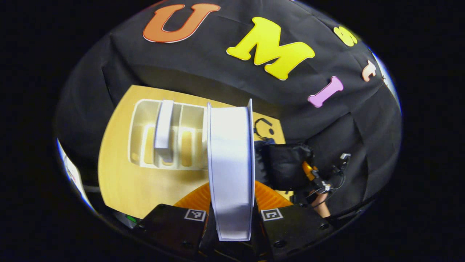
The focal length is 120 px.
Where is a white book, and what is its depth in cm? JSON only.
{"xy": [231, 171], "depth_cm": 9.8}
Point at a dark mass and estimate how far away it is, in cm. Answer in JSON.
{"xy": [283, 165], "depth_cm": 47.4}
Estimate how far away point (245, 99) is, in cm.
64.1
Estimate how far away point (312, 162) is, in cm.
37.8
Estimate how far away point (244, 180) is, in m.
0.10
